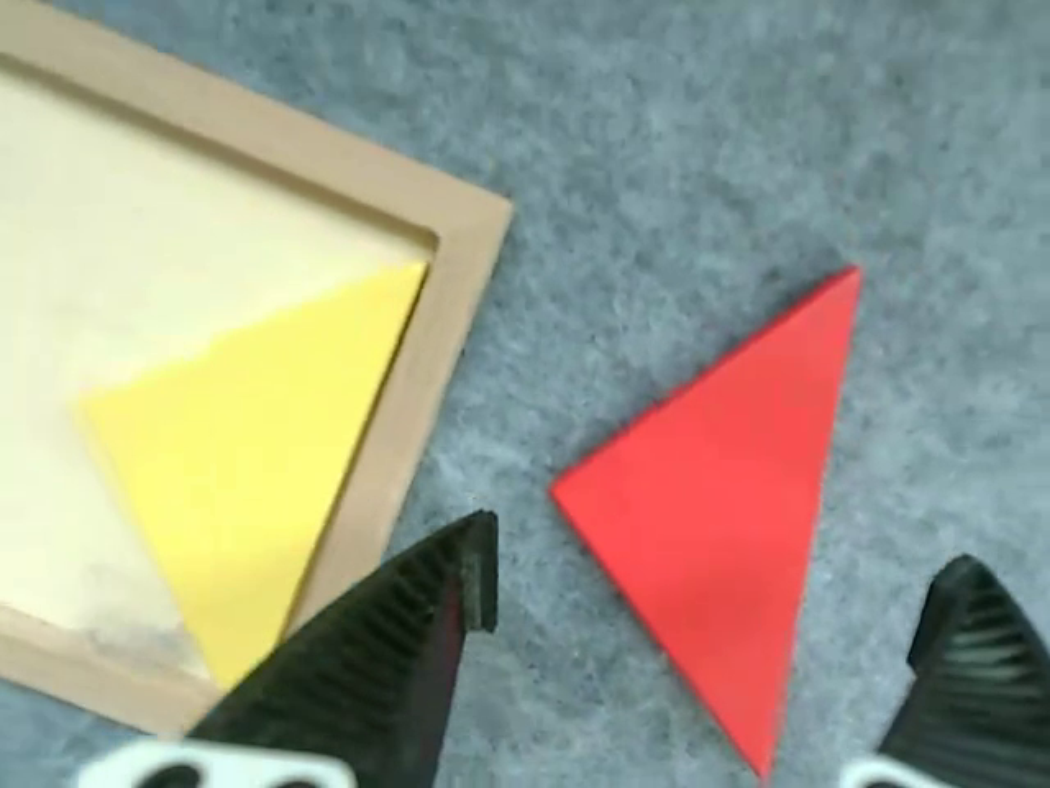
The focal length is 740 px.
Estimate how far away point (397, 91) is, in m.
0.132
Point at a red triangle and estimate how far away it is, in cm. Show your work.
Position in the image: (722, 476)
Edge pixels: (559, 476), (814, 523)
Apparent span = sqrt((814 - 559)**2 + (523 - 476)**2) = 259 px
Physical span ~ 4.7 cm
Distance from the camera = focal length * physical span / apparent span = 740 * 4.7 / 259 = 13.4 cm
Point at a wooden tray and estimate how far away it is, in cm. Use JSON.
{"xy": [419, 370], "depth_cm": 13.4}
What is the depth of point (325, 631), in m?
0.093
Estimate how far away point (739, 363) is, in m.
0.132
